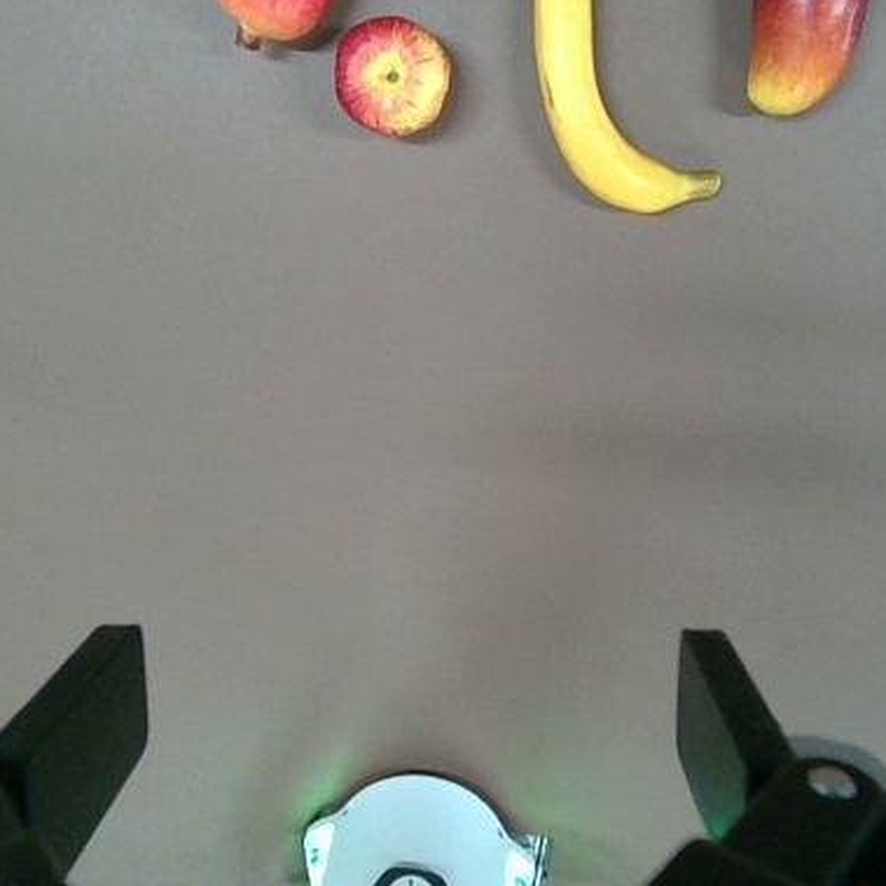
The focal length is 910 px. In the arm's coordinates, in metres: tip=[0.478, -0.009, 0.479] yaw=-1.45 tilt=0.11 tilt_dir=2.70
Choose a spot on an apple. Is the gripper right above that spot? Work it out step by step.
Apple: pixel (391, 57)
Where the gripper would land: (494, 297)
Gap right in the picture ≈ -0.057 m
Gap up in the picture ≈ 0.157 m
Picture right, in the arm's axes = (cos(yaw), sin(yaw)) = (cos(-1.45), sin(-1.45)) = (0.121, -0.993)
Picture up, in the arm's axes = (-sin(yaw), cos(yaw)) = (0.993, 0.121)
Move = gap right * picture right + gap up * picture up = -0.057 * (0.121, -0.993) + 0.157 * (0.993, 0.121) = (0.149, 0.076) m
Target = tip + move = (0.478, -0.009) + (0.149, 0.076) = (0.627, 0.067) m
Length of the move = sqrt(0.149^2 + 0.076^2) = 0.167 m
Lined up (within 0.02 m)? 0.167 >= 0.02, so no
